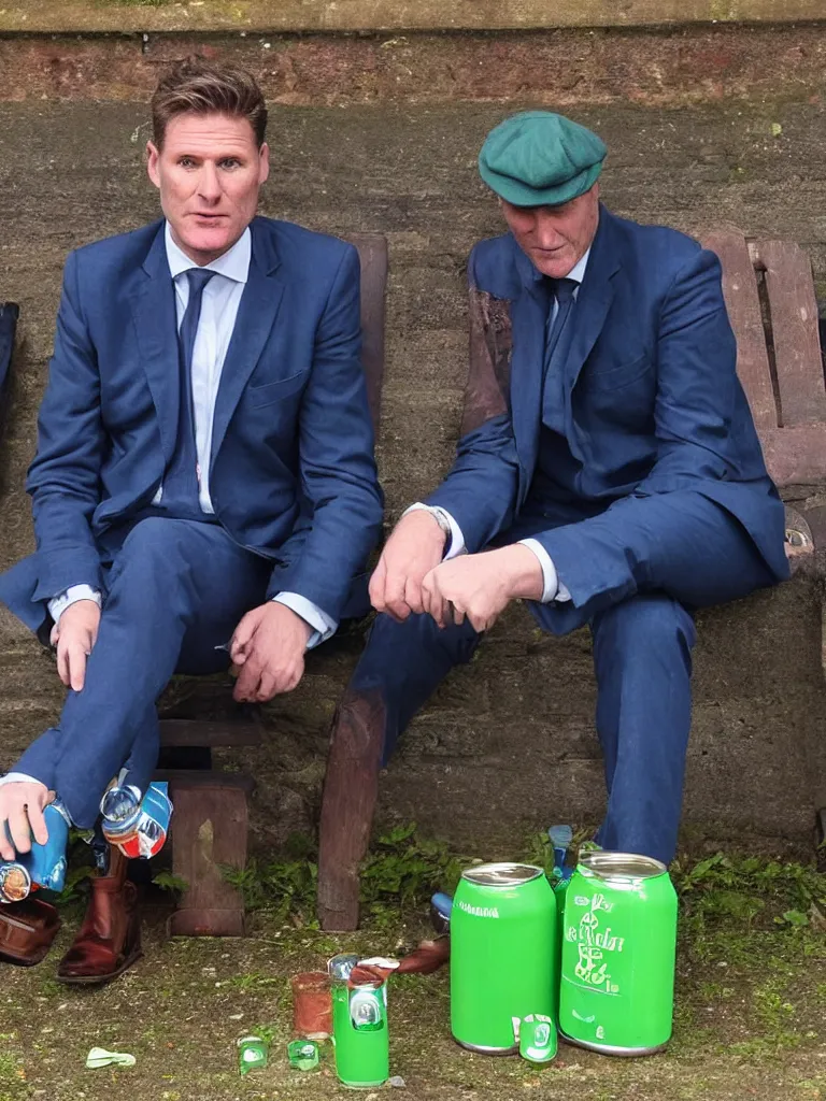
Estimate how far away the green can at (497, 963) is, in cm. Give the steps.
Edges: (504, 863), (503, 1054)
True size ≈ 35.4 cm
Size in pixels = √((504 - 503)² + (1054 - 863)²) = 191 px
Focal length ≈ 1500 px
Distance = focal length · true size / size in pixels = 1500 · 35.4 / 191 = 278.0 cm
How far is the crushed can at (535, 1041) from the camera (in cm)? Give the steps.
Edges: (537, 1013), (537, 1064)
True size ≈ 9.3 cm
Size in pixels = 1064 - 1013 = 51 px
Distance = focal length · true size / size in pixels = 1500 · 9.3 / 51 = 273.5 cm
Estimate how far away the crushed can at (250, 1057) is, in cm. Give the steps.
Edges: (248, 1036), (248, 1072)
True size ≈ 6.9 cm
Size in pixels = 1072 - 1036 = 36 px
Distance = focal length · true size / size in pixels = 1500 · 6.9 / 36 = 287.5 cm
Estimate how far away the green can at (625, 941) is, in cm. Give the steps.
Edges: (623, 853), (612, 1055)
True size ≈ 36.9 cm
Size in pixels = √((623 - 612)² + (1055 - 853)²) = 202 px
Distance = focal length · true size / size in pixels = 1500 · 36.9 / 202 = 274.0 cm
